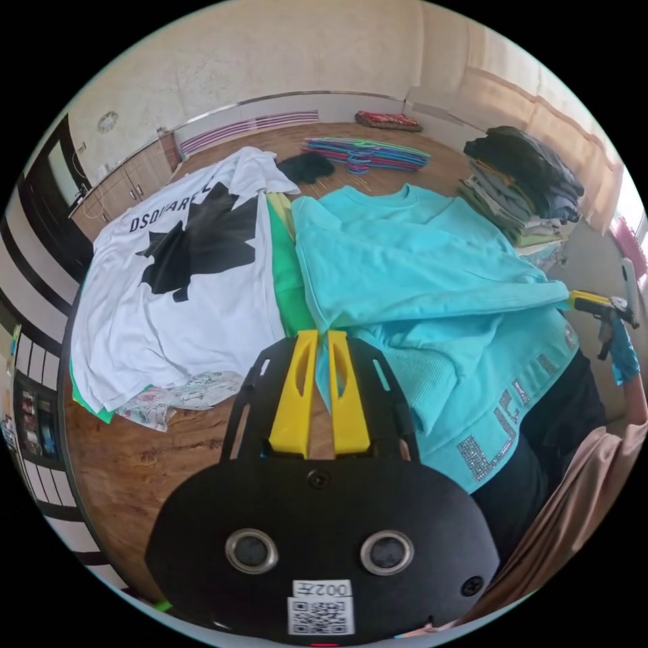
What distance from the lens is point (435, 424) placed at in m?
0.15

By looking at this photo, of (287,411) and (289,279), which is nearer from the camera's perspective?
(287,411)

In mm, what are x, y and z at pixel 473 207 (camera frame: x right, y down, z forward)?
(503, -417, 458)

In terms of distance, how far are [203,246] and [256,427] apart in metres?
0.29

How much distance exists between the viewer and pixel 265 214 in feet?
0.95

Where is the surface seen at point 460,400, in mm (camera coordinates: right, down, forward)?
(138, 73, 161)

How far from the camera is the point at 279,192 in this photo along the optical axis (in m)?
0.39

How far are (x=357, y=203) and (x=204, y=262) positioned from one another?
1.128ft

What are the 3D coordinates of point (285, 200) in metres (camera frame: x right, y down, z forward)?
(-0.093, -0.293, 0.373)

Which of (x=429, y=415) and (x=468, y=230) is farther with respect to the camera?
(x=468, y=230)

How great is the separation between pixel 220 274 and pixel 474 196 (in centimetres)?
80.2

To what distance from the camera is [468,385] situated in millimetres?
172

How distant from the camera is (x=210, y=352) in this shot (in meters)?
0.24

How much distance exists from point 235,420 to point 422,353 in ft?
0.55

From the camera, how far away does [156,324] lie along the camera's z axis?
0.21m

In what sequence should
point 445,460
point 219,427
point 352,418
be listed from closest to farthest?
1. point 352,418
2. point 445,460
3. point 219,427

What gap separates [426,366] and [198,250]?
1.111ft

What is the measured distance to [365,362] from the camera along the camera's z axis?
9.5 cm

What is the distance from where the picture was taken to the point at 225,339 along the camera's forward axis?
223mm

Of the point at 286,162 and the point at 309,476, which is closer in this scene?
the point at 309,476

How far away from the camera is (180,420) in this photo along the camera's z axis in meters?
0.72

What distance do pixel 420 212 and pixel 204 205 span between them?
50.1cm

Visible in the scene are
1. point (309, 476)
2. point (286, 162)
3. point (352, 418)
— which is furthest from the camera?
point (286, 162)
